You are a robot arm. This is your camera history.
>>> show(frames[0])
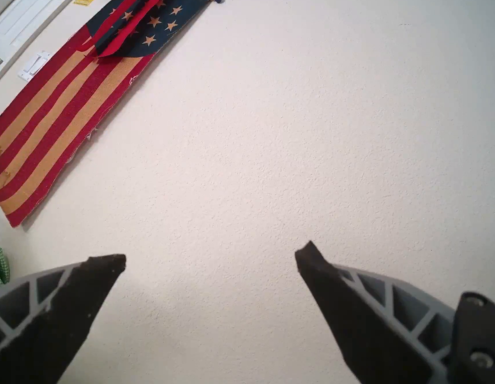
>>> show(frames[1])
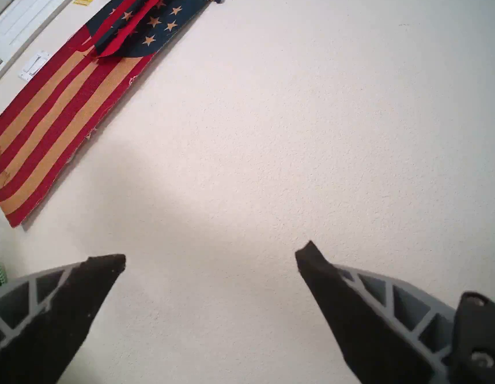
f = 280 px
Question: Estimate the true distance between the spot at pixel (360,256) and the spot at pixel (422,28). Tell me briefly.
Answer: They're about 18.8 in apart.

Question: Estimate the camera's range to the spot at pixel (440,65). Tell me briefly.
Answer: Looks like 19.3 in.

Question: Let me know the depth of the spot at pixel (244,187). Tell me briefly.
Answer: I'd estimate 18.5 in.

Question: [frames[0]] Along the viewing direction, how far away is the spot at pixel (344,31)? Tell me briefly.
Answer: That's 21.7 in.

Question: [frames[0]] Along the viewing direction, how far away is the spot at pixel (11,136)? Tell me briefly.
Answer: 24.1 in from the camera.

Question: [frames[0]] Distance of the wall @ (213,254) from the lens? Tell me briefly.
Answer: I'd estimate 17.3 in.

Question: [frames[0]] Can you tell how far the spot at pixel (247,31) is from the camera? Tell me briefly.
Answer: 23.4 in from the camera.

